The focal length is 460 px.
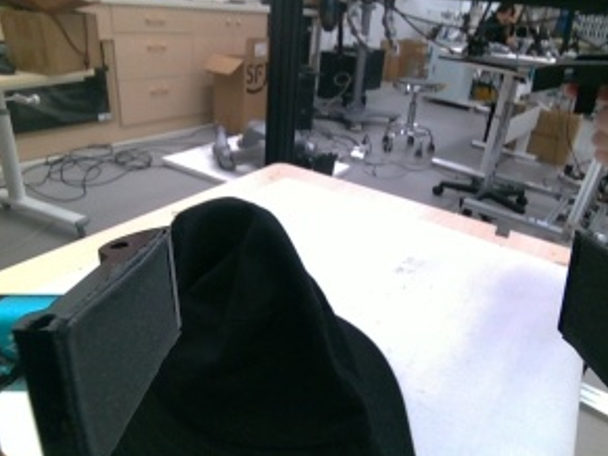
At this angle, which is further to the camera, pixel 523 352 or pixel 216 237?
pixel 523 352

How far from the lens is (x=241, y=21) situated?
3.409 m

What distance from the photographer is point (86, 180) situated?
2374mm

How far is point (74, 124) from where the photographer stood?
8.984ft

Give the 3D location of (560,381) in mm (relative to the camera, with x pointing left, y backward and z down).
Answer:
(-238, -407, 142)

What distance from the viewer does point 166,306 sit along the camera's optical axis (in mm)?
84

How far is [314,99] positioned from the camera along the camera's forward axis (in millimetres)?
3716

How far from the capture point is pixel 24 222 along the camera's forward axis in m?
1.929

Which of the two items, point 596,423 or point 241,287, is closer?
point 241,287

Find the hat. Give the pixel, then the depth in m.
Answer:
[260,333], 0.282 m

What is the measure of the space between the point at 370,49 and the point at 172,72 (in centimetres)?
192.9

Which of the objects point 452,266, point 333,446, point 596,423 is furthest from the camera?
point 596,423

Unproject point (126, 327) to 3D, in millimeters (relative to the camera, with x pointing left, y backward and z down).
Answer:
(26, -68, 15)

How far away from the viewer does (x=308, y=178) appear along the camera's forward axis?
882 mm

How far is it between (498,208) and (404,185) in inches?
22.54

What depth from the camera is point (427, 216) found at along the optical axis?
2.469 feet

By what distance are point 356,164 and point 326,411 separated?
270.7cm

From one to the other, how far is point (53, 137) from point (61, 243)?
1151 millimetres
